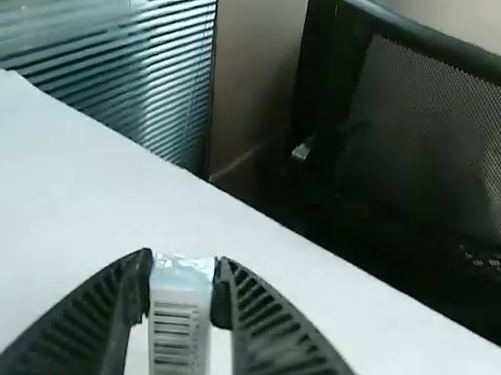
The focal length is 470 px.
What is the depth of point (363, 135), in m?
0.762
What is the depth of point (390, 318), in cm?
44.5
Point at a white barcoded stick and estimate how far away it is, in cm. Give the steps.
Location: (179, 338)
Endpoints: (148, 349), (209, 351)
Size in the image = sqrt((209 - 148)^2 + (351 - 349)^2) = 61 px
Actual size ≈ 1.7 cm
Depth = focal length * actual size / size in the image = 470 * 1.7 / 61 = 13.1 cm
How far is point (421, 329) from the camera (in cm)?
44.0
